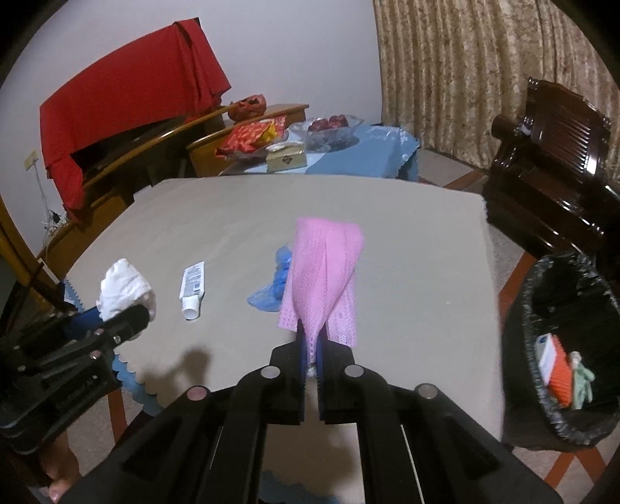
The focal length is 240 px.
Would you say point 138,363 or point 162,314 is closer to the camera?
point 138,363

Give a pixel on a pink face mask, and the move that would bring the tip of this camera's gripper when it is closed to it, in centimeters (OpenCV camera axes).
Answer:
[324,271], offset (0.6, -3.3, -1.0)

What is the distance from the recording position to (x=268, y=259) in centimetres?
41.2

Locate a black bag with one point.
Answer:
(562, 349)

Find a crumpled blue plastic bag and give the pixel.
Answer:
(277, 283)

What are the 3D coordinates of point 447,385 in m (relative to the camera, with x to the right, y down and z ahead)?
(0.157, 0.140, 0.215)

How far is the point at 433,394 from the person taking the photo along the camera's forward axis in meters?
0.064

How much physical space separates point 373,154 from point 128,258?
800 mm

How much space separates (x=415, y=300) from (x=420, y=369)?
10.1cm

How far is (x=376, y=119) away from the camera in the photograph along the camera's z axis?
7.315 feet

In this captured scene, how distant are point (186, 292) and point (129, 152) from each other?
114.7cm

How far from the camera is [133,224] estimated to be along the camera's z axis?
668mm

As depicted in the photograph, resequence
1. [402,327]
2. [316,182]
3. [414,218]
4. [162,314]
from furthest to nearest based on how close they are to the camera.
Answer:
[316,182] > [414,218] > [162,314] > [402,327]

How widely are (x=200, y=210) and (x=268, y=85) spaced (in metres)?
1.552

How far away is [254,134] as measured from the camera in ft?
2.440

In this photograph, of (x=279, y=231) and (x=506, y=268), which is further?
(x=506, y=268)

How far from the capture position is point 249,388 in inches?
2.77

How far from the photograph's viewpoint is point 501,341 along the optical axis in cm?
23.0

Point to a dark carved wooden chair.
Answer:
(550,163)

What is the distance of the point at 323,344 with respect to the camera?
0.098 m

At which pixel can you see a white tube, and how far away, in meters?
(192, 287), 0.385 meters

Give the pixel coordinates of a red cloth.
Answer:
(124, 97)

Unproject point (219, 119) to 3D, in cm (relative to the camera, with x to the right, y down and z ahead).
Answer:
(-64.6, -102.5, 137.8)
